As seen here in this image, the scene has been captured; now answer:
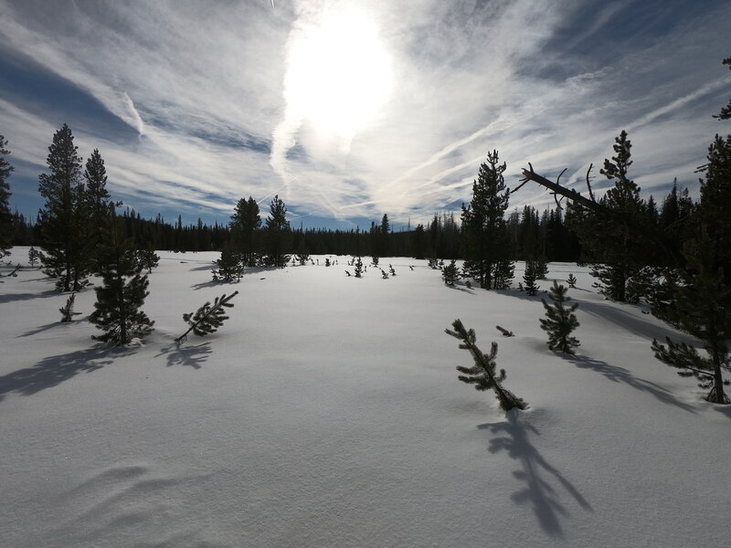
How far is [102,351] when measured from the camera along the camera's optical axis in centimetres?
571

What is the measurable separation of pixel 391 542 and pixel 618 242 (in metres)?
9.28

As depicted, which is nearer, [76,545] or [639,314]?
[76,545]

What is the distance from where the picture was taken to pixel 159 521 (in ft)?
6.18

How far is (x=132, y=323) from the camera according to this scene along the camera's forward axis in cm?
615

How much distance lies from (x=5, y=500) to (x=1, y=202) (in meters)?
39.1

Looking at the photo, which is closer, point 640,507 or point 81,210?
point 640,507

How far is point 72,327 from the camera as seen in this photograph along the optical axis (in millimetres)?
7316

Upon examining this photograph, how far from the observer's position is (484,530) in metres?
1.84

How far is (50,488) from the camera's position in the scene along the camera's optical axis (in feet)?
7.18

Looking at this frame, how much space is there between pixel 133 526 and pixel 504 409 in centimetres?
335

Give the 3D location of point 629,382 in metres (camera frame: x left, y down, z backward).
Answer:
(-3.76, 1.54, -4.25)

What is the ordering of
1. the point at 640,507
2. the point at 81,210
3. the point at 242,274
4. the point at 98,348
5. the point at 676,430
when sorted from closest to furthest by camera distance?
the point at 640,507, the point at 676,430, the point at 98,348, the point at 81,210, the point at 242,274

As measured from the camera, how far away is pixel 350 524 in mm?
1885

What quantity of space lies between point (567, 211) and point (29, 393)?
35.0 ft

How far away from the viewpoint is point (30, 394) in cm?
377

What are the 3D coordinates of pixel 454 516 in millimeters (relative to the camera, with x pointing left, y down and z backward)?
(-581, 1583, -1948)

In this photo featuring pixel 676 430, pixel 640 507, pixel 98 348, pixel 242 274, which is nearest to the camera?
pixel 640 507

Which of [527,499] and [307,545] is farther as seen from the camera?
[527,499]

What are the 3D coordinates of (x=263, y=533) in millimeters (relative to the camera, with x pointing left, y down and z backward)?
(617, 1574, -1808)

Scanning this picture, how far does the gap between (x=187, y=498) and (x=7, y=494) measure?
128 centimetres

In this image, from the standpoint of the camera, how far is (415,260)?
171 feet

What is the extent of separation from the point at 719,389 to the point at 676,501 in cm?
260
